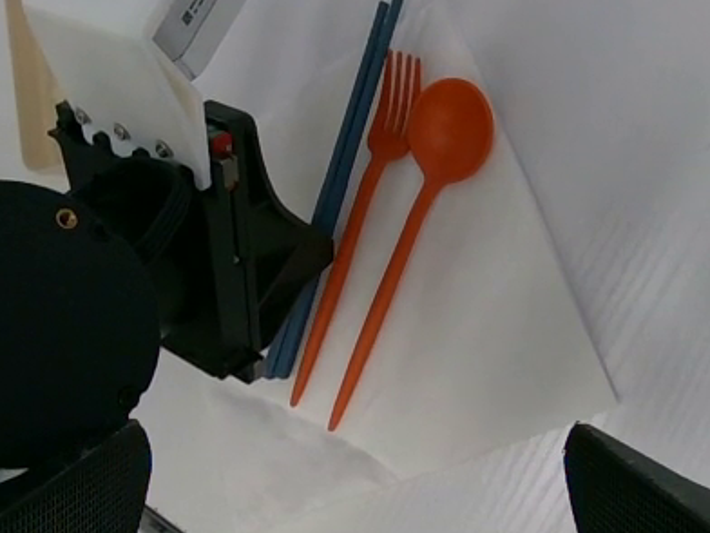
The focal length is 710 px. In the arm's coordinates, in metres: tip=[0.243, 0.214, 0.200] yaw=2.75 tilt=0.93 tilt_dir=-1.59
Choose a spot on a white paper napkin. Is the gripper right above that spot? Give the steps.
White paper napkin: at (484, 363)
Where the gripper would land: (541, 383)
Gap right in the picture ≈ -0.026 m
Gap up in the picture ≈ 0.008 m
Picture right, in the arm's axes = (cos(yaw), sin(yaw)) = (cos(2.75), sin(2.75)) = (-0.924, 0.382)
Picture up, in the arm's axes = (-sin(yaw), cos(yaw)) = (-0.382, -0.924)
Move = gap right × picture right + gap up × picture up = -0.026 × (-0.924, 0.382) + 0.008 × (-0.382, -0.924) = (0.021, -0.017) m
Goal = tip + move = (0.243, 0.214) + (0.021, -0.017) = (0.264, 0.197) m
Length of the move = √(0.021² + (-0.017)²) = 0.027 m
Lined up (within 0.02 m)? 0.027 ≥ 0.02, so no
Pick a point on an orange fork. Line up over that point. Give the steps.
Orange fork: at (388, 145)
Where the gripper would land: (541, 383)
Gap right in the picture ≈ -0.070 m
Gap up in the picture ≈ 0.110 m
Picture right, in the arm's axes = (cos(yaw), sin(yaw)) = (cos(2.75), sin(2.75)) = (-0.924, 0.382)
Picture up, in the arm's axes = (-sin(yaw), cos(yaw)) = (-0.382, -0.924)
Move = gap right × picture right + gap up × picture up = -0.070 × (-0.924, 0.382) + 0.110 × (-0.382, -0.924) = (0.023, -0.128) m
Goal = tip + move = (0.243, 0.214) + (0.023, -0.128) = (0.266, 0.086) m
Length of the move = √(0.023² + (-0.128)²) = 0.130 m
Lined up already (within 0.02 m)? 0.130 ≥ 0.02, so no
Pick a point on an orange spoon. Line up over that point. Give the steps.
Orange spoon: at (453, 120)
Where the gripper would land: (541, 383)
Gap right in the picture ≈ -0.034 m
Gap up in the picture ≈ 0.115 m
Picture right, in the arm's axes = (cos(yaw), sin(yaw)) = (cos(2.75), sin(2.75)) = (-0.924, 0.382)
Picture up, in the arm's axes = (-sin(yaw), cos(yaw)) = (-0.382, -0.924)
Move = gap right × picture right + gap up × picture up = -0.034 × (-0.924, 0.382) + 0.115 × (-0.382, -0.924) = (-0.013, -0.119) m
Goal = tip + move = (0.243, 0.214) + (-0.013, -0.119) = (0.230, 0.095) m
Length of the move = √((-0.013)² + (-0.119)²) = 0.120 m
Lined up already (within 0.02 m)? 0.120 ≥ 0.02, so no
